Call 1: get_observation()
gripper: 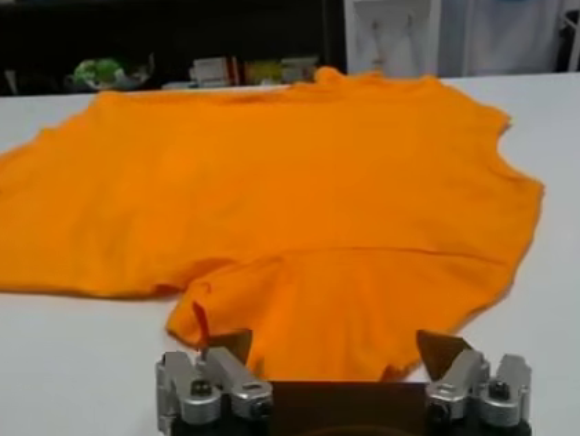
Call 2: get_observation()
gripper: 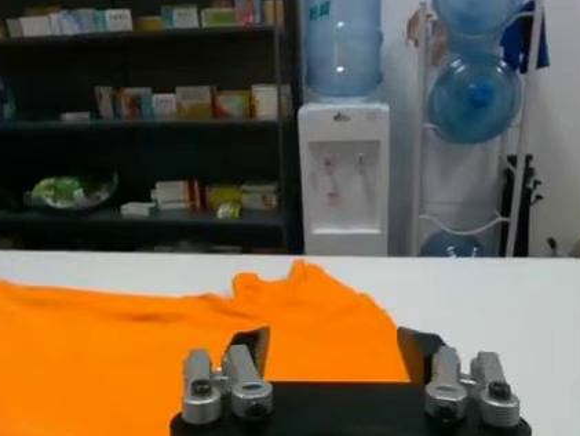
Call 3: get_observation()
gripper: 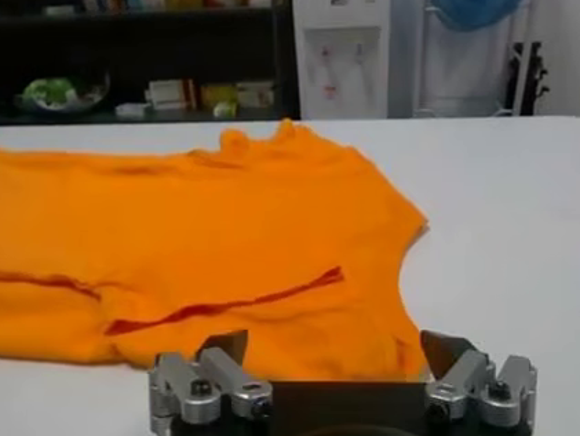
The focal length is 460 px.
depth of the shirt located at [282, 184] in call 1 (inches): 15.5
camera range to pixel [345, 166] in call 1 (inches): 16.1
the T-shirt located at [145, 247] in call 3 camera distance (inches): 14.7
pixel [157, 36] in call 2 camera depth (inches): 65.7
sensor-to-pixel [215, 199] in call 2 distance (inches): 76.3
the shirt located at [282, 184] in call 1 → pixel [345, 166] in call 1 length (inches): 2.3
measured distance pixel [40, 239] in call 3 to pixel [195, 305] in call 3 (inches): 7.4
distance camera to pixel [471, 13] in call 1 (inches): 63.8
